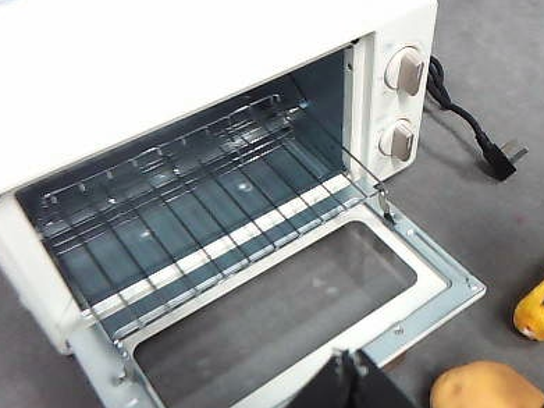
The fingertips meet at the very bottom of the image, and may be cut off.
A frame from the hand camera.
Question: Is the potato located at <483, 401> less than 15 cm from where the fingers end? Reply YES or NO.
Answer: NO

